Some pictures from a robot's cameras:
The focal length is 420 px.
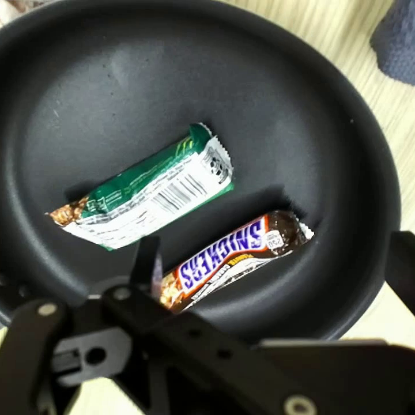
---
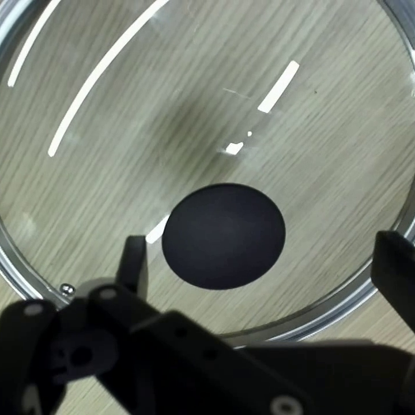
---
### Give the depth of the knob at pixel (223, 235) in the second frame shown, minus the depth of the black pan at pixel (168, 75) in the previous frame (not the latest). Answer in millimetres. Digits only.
-66

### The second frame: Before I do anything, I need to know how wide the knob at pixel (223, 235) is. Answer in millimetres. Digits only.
57

